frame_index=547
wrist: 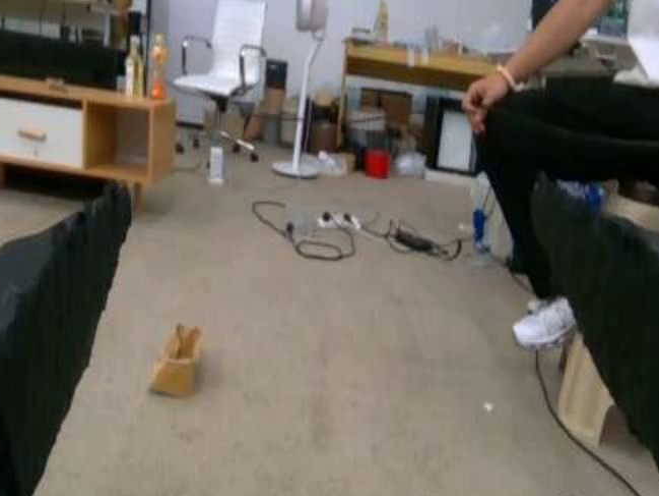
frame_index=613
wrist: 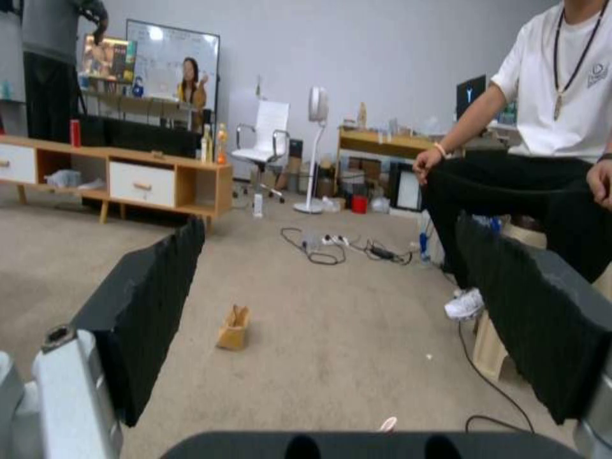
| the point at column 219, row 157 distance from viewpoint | 2.12 m |
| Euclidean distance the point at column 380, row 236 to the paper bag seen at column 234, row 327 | 1.99 m |
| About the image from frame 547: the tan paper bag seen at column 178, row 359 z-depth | 1.05 m |
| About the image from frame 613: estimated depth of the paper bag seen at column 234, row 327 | 1.06 m |
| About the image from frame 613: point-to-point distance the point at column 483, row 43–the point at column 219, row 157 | 4.30 m |
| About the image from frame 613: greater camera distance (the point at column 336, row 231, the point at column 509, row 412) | the point at column 336, row 231 |
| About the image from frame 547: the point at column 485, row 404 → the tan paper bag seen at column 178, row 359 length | 0.75 m |
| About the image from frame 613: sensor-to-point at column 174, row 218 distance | 2.36 m |
